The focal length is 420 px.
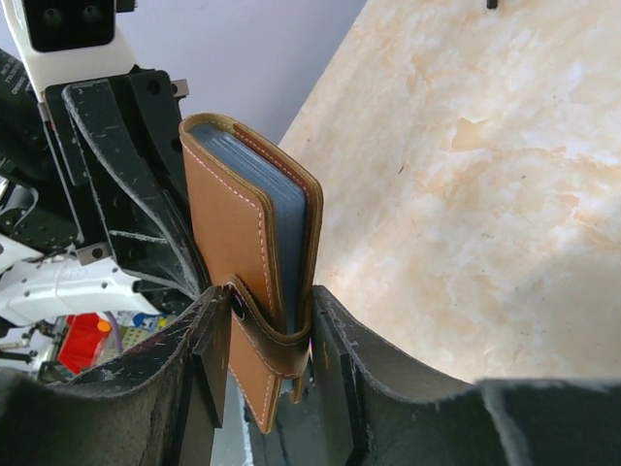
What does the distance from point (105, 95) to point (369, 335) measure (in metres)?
0.177

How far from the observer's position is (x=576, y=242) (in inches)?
9.79

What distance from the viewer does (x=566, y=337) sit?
23.6 cm

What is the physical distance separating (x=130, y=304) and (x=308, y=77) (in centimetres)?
44.1

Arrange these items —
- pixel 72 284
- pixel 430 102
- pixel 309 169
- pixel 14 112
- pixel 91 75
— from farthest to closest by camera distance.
pixel 309 169
pixel 72 284
pixel 430 102
pixel 14 112
pixel 91 75

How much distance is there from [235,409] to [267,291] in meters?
0.421

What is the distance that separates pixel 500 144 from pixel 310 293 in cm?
24.3

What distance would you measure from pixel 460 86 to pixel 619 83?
0.127 metres

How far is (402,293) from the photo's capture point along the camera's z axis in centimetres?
34.5

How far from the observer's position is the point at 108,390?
0.059 meters

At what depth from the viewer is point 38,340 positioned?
8.541ft

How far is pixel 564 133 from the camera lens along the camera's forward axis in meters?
0.277

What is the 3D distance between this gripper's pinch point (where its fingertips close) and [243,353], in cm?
3.1

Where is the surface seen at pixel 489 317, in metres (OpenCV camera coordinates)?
(0.114, 0.054, 0.276)

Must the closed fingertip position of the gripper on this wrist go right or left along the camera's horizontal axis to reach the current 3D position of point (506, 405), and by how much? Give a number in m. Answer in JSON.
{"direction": "right", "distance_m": 0.031}

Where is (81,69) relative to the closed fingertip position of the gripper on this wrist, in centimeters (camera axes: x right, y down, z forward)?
(-10.3, -10.6, 5.9)

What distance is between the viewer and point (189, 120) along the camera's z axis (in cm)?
15.3

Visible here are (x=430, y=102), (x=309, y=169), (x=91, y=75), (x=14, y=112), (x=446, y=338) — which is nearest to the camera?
(x=91, y=75)

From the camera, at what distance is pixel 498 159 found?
1.023 ft

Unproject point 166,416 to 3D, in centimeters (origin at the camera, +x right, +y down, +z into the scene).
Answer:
(-2.2, 2.8, 6.3)

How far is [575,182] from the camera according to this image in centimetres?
26.0

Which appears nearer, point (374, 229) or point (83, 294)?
point (374, 229)

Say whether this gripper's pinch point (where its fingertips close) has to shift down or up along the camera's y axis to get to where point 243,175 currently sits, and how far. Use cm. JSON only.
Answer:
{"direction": "up", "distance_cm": 3.9}

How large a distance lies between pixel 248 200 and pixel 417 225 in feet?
0.856

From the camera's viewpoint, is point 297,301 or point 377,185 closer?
point 297,301

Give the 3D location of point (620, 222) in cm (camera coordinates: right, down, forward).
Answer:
(16.4, -0.5, 23.4)
